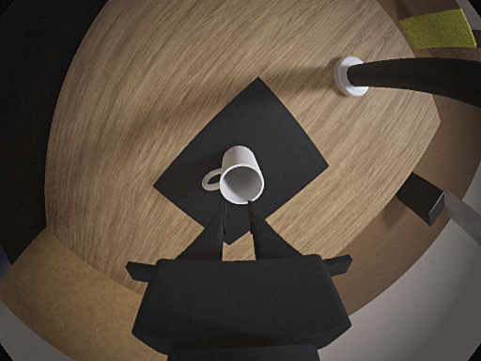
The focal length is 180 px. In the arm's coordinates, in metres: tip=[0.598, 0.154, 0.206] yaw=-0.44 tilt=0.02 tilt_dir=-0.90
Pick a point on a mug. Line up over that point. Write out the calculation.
Mug: pixel (239, 177)
Where the gripper would land: (233, 146)
Error right in the image ≈ 0.011 m
Error up in the image ≈ -0.062 m
Image right, in the arm's axes = (cos(yaw), sin(yaw)) = (cos(-0.44), sin(-0.44)) = (0.905, -0.426)
Image up, in the arm's axes = (-sin(yaw), cos(yaw)) = (0.426, 0.905)
Move = error right × image right + error up × image up = 0.011 × (0.905, -0.426) + (-0.062) × (0.426, 0.905) = (-0.016, -0.061) m
Goal = tip + move = (0.598, 0.154) + (-0.016, -0.061) = (0.582, 0.093) m
Distance to move = √((-0.016)² + (-0.061)²) = 0.063 m
Lined up to begin with (within 0.02 m)? 0.063 ≥ 0.02, so no
